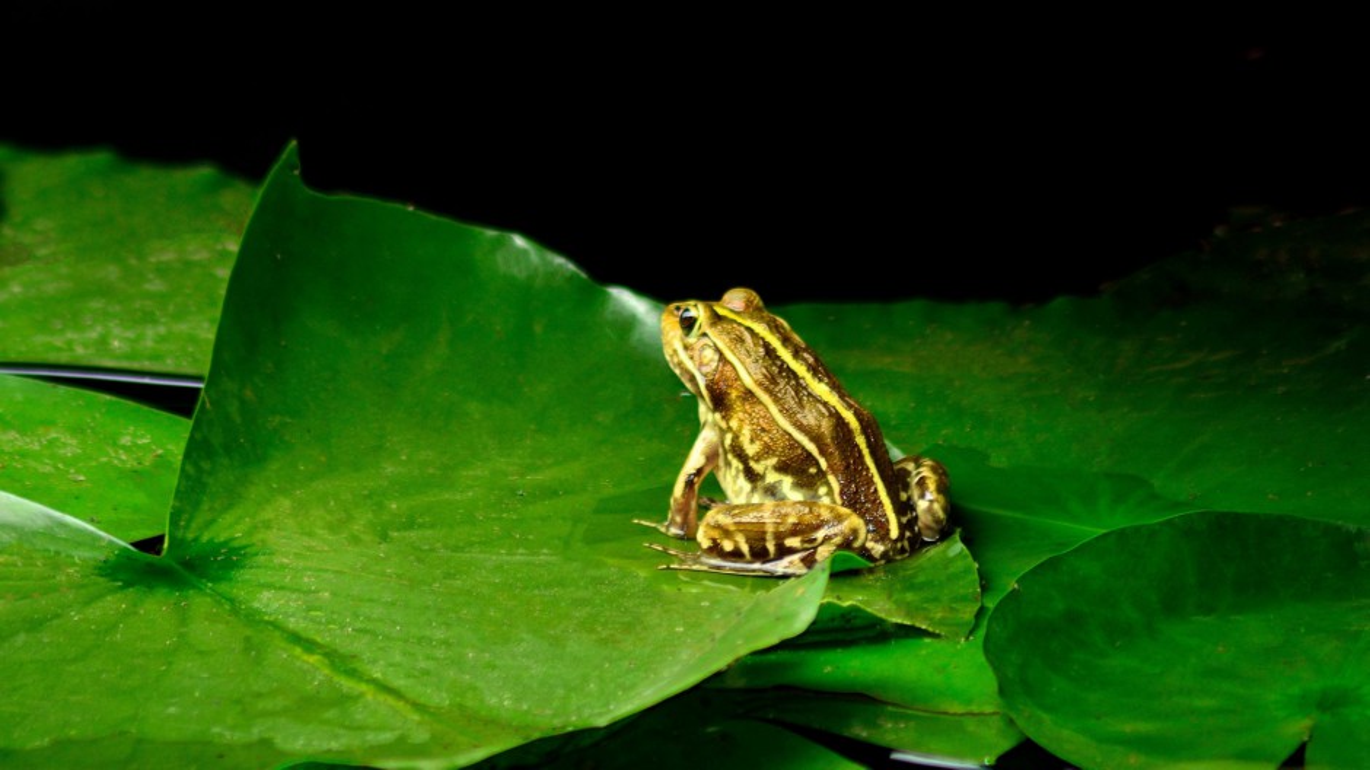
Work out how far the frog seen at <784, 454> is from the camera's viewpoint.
0.291 m

